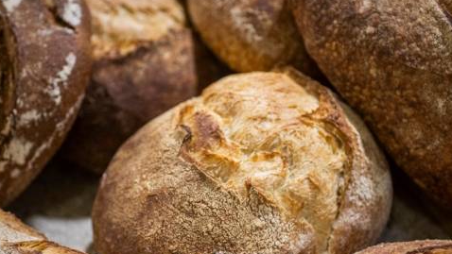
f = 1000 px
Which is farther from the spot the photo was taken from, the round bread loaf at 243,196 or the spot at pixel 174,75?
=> That's the spot at pixel 174,75.
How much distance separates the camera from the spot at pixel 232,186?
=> I'd estimate 65.6 cm.
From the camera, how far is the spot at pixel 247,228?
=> Depth: 65.0 cm.
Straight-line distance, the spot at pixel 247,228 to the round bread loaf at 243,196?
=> Estimated: 2.1 cm.
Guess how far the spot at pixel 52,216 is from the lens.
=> 79.7 cm from the camera.
